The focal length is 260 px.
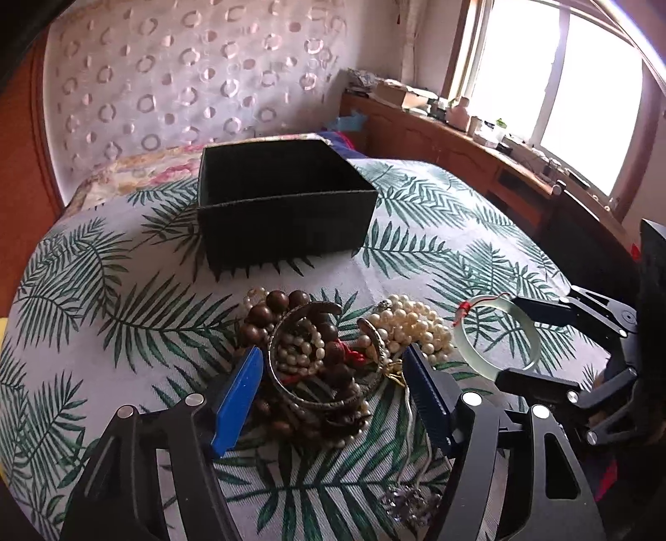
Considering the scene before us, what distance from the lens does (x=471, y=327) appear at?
178mm

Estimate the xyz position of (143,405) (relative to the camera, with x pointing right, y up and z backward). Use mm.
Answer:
(-107, -69, -103)

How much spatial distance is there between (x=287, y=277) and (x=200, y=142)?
200.7 centimetres

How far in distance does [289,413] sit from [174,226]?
19.9 centimetres

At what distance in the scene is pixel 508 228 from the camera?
1.031 ft

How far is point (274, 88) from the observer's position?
1.518m

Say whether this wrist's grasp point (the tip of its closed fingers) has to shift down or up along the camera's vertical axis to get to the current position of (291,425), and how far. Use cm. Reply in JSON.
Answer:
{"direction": "down", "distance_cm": 3.6}

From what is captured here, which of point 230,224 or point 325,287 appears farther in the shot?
point 325,287

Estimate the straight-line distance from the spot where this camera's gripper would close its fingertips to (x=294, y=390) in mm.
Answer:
31

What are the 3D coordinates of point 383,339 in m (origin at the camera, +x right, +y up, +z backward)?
(0.030, -0.033, -0.146)

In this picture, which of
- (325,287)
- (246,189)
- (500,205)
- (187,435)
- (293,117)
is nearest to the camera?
(187,435)

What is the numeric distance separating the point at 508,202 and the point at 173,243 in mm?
1350

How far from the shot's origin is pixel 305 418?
11.3cm

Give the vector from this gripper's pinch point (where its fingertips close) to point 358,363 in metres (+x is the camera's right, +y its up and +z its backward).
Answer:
(0.015, -0.012, -0.013)

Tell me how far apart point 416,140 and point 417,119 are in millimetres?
143

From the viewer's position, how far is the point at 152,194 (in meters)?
0.240

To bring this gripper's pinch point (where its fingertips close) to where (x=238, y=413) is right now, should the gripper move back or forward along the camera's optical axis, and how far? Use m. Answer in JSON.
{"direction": "back", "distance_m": 0.055}

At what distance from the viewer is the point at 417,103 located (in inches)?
54.30

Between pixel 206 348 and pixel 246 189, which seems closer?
pixel 206 348

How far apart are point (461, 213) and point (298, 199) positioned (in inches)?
10.00

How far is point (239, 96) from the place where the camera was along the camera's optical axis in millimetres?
1448

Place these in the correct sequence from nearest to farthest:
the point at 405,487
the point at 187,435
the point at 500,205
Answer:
the point at 187,435 → the point at 405,487 → the point at 500,205

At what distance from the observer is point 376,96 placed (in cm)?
153.5

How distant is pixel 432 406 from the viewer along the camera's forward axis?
0.076m

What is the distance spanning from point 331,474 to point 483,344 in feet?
0.467

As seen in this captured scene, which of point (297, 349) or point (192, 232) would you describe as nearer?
point (297, 349)

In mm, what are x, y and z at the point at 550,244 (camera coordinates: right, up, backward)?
(660, 119, -562)
